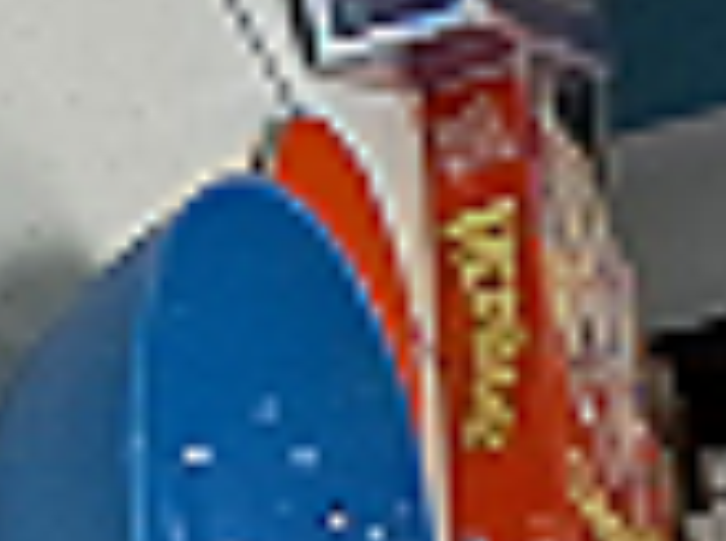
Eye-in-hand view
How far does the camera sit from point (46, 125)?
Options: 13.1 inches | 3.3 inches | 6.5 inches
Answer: 13.1 inches
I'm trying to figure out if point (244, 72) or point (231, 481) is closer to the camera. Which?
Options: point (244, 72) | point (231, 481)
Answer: point (231, 481)
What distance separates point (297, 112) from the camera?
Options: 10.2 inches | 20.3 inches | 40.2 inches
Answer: 20.3 inches
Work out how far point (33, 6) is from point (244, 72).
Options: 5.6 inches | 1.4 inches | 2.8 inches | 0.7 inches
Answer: 5.6 inches
